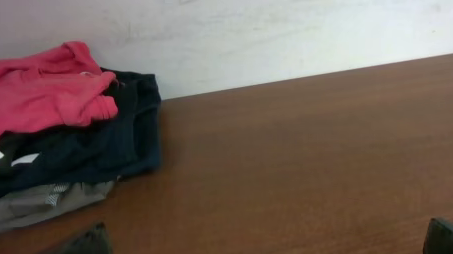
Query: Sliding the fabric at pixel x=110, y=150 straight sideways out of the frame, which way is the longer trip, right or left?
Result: Right.
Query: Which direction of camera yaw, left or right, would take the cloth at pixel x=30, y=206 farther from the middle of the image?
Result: Right.
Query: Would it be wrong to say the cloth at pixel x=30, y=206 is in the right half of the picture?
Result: Yes.
